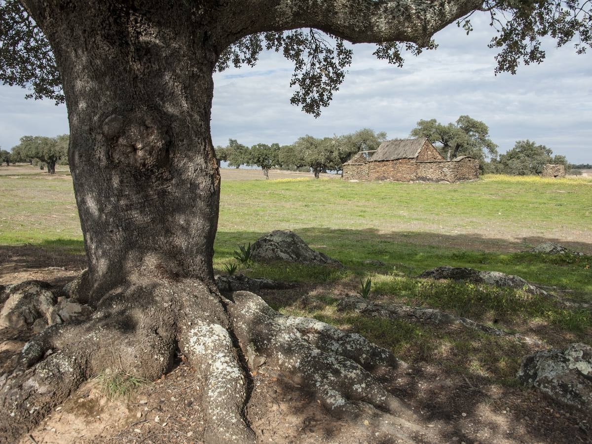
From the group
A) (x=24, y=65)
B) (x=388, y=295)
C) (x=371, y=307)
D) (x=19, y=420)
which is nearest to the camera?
(x=19, y=420)

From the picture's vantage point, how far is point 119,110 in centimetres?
420

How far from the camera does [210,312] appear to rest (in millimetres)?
4351

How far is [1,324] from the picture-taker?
4.99 m

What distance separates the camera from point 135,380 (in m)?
3.67

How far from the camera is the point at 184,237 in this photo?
14.9ft

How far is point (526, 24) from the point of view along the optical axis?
906 centimetres

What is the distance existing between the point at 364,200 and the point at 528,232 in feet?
51.8

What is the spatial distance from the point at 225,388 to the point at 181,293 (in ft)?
3.87

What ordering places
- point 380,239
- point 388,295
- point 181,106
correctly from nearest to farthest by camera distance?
point 181,106 < point 388,295 < point 380,239

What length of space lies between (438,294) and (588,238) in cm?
1697

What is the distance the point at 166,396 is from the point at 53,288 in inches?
121

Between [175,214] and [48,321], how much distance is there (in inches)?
79.8

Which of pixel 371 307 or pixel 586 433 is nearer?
pixel 586 433

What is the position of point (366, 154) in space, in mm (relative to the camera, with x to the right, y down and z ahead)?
(11913, -11461, 71208)

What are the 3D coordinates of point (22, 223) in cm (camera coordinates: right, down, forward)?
(-1249, 8, 1978)

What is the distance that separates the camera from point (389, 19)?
492cm

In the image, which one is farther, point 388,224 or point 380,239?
point 388,224

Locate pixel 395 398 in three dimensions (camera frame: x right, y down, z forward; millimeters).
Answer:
(898, 1596, 3793)

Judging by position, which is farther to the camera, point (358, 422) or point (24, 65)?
point (24, 65)

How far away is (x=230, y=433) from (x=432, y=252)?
1366 centimetres

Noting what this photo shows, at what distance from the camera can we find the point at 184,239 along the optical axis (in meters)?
4.53

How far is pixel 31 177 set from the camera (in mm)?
57379
